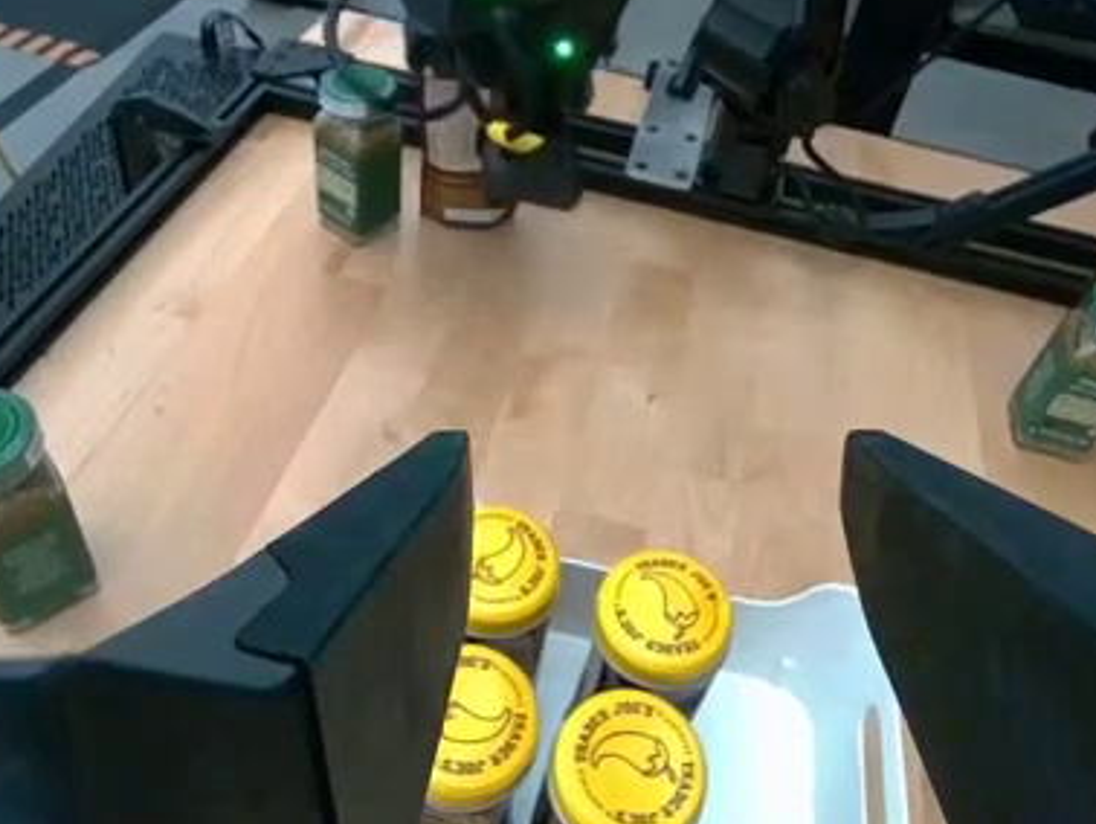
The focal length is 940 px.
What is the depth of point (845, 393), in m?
0.583
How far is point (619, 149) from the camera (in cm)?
72.3
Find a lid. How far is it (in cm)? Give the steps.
Location: (627, 750)
Edge pixels: (555, 763), (703, 763)
Size in the image = 703 - 555 = 148 px
Physical size ≈ 4.6 cm
Distance = focal length · physical size / size in the image = 940 · 4.6 / 148 = 29.2 cm
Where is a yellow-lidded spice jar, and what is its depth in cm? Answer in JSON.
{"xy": [491, 715], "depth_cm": 29.3}
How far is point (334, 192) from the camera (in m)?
0.601
